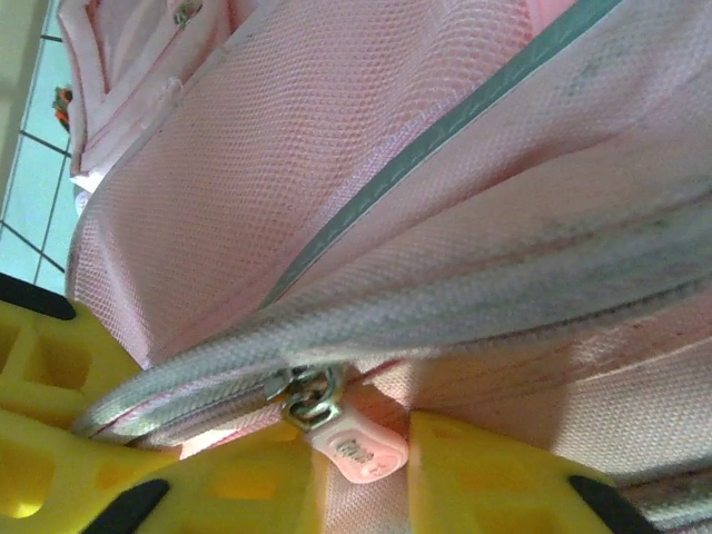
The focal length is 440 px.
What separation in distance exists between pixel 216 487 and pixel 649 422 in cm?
7.0

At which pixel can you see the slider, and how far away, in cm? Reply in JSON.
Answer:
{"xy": [303, 398], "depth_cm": 7.5}

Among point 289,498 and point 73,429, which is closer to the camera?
point 289,498

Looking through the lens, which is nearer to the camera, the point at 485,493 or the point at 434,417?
the point at 485,493

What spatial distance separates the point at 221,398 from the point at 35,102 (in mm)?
522

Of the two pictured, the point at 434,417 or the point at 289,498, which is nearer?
the point at 289,498

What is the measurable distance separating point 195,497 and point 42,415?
40 mm

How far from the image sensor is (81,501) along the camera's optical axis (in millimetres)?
73

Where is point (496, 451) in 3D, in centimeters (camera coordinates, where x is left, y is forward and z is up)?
(-2.3, 7.1, -2.9)

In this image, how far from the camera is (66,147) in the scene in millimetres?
408

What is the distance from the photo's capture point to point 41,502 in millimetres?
71

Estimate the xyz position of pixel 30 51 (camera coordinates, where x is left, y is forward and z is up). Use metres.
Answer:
(0.358, 0.480, 0.242)

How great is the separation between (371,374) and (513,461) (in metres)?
0.03

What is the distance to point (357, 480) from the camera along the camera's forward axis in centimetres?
8.6

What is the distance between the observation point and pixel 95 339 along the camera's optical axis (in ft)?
0.31

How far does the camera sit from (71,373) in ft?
0.29

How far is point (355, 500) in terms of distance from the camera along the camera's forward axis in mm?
94

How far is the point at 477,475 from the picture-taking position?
6.7 cm

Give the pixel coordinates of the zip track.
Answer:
(467, 312)
